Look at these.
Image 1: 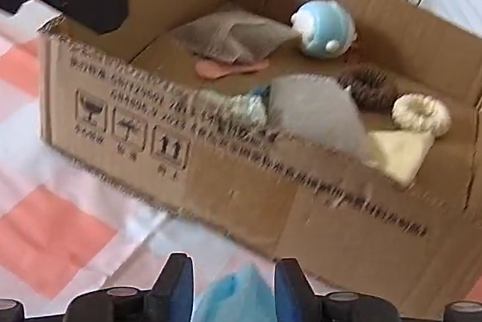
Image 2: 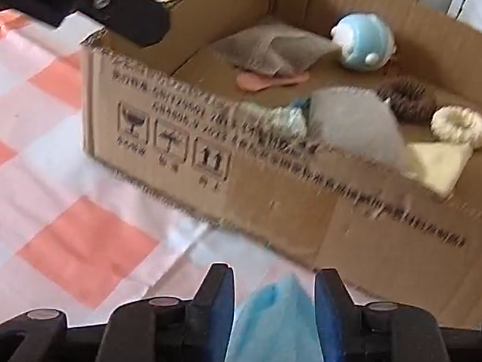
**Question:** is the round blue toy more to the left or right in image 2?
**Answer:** right

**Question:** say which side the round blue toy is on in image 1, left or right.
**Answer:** right

